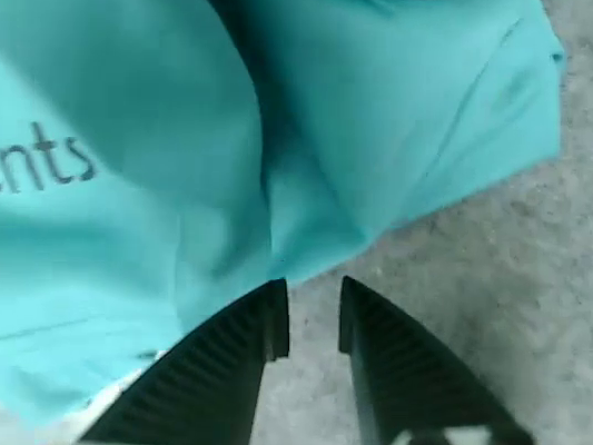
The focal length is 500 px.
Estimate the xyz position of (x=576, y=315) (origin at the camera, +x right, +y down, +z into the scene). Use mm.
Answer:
(103, 34, 182)

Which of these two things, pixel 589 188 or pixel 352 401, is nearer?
pixel 589 188

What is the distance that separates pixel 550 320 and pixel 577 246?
3.0 centimetres

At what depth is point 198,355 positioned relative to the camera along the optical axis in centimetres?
10.5

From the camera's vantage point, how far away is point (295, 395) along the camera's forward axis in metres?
0.20

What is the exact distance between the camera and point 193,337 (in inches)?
4.31

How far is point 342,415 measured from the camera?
20.4 cm

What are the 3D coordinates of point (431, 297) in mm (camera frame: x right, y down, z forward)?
(50, 28, 185)

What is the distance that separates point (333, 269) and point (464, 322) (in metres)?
0.05

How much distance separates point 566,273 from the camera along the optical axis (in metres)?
0.18

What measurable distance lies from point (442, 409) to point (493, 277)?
0.11 m

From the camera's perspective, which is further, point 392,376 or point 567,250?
point 567,250

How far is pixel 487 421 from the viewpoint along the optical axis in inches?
3.21

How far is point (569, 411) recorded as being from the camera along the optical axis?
19.3 centimetres

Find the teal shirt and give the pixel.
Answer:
[386, 108]

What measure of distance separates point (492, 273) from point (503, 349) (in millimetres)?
32

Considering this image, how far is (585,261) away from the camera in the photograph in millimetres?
176

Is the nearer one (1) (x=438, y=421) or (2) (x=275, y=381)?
(1) (x=438, y=421)
